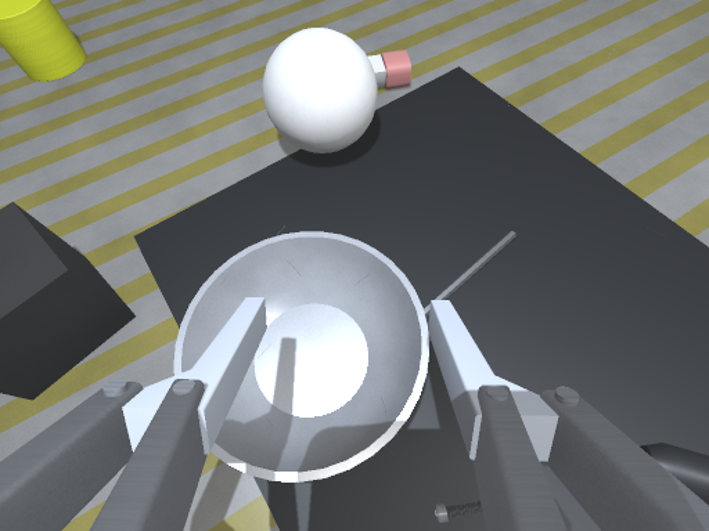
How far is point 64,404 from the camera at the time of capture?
0.183 m

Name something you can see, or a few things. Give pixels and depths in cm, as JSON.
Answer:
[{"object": "ball", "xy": [320, 90], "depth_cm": 19.7}, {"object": "cylinder", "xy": [39, 39], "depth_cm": 27.8}, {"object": "block", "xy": [49, 306], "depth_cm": 16.1}, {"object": "bowl", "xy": [313, 354], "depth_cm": 18.4}, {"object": "plug", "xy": [683, 466], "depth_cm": 14.3}, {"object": "bolt", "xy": [456, 510], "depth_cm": 15.1}]

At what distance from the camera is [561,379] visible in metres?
0.178

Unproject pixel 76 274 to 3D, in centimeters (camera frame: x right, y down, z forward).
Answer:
(-11.8, 0.4, 16.4)

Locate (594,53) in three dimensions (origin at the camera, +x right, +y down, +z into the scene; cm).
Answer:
(18.0, -15.9, 29.0)

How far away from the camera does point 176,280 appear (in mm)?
211

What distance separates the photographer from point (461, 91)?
0.274 m

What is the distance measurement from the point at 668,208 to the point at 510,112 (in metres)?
0.110

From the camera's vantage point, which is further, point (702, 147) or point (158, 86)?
point (158, 86)

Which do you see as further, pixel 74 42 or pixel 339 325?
pixel 74 42

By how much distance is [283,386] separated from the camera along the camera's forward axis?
177 millimetres

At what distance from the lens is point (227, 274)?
177 mm

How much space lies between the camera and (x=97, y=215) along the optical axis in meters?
0.236

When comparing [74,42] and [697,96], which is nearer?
[697,96]

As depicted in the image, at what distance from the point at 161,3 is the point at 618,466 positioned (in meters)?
0.449

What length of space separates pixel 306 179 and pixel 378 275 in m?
0.095

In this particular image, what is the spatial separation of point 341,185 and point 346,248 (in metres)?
0.069

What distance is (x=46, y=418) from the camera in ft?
0.591
